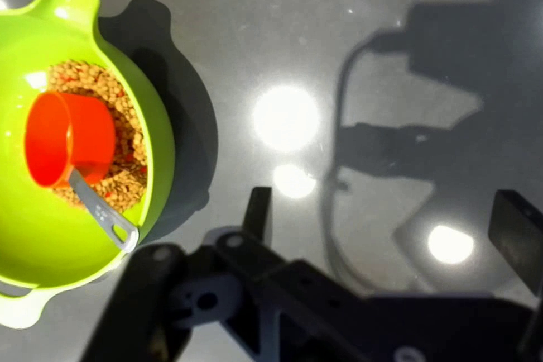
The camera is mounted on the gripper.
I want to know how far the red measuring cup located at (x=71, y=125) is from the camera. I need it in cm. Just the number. 27.8
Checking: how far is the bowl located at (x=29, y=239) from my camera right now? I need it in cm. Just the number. 31.2
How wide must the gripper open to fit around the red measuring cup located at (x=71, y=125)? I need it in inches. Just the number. 2.8
